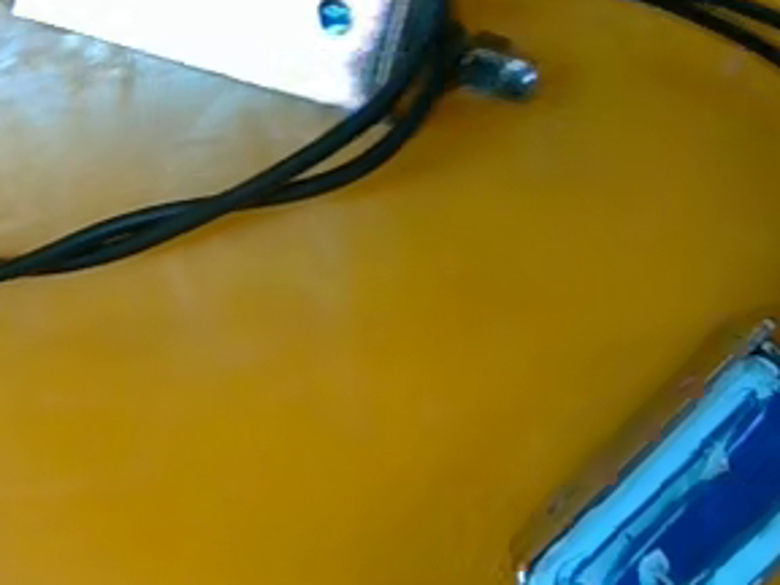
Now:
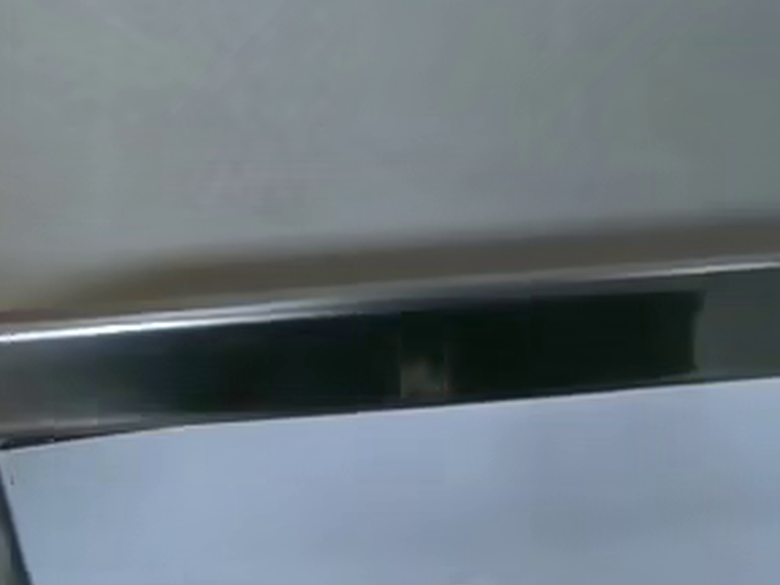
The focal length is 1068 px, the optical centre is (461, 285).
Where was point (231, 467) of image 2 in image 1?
out of view
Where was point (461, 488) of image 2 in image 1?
out of view
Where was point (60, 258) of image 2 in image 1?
out of view
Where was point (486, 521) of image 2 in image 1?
out of view
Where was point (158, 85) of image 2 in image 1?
out of view
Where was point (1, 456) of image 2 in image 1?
out of view
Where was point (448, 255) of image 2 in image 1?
out of view
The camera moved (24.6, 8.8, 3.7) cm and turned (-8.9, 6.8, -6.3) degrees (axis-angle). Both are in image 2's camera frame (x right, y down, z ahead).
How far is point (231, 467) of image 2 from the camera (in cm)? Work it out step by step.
Same point in image 1: out of view, so can't triangulate
Depth ≈ 13.4 cm
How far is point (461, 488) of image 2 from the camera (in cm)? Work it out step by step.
Same point in image 1: out of view, so can't triangulate
Depth ≈ 13.8 cm
